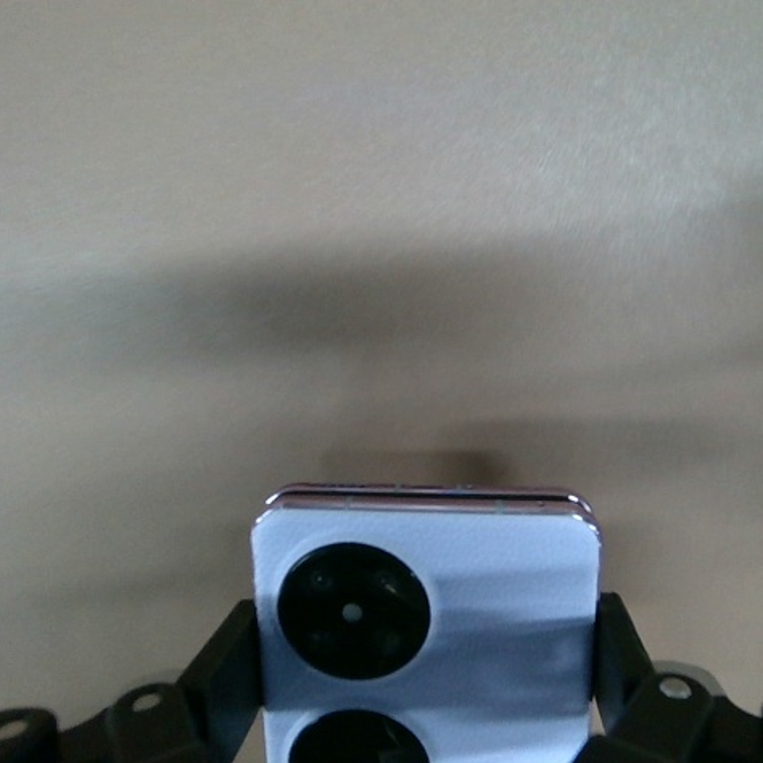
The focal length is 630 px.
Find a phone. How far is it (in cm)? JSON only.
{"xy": [427, 604], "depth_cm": 13.3}
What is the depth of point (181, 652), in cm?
20.9
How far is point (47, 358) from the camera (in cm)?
18.7
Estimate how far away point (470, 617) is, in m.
0.135
